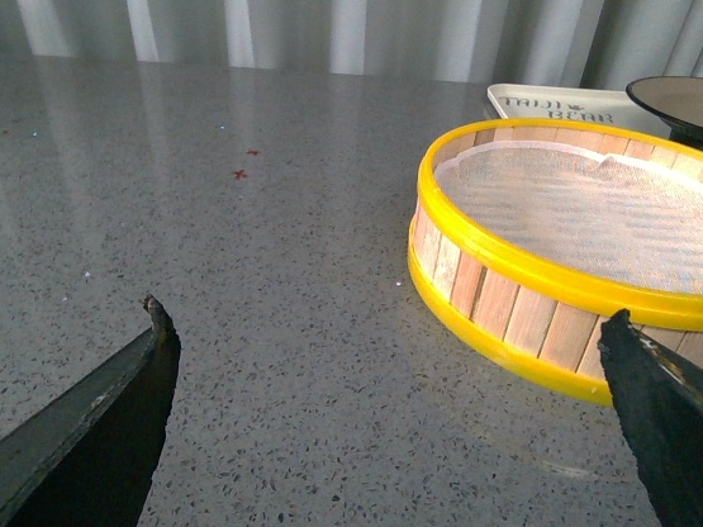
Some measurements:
Please estimate the fingertips' distance from the yellow-rimmed wooden steamer basket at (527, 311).
[A] 9.3 centimeters
[B] 3.3 centimeters
[C] 5.5 centimeters
[D] 15.7 centimeters
-> D
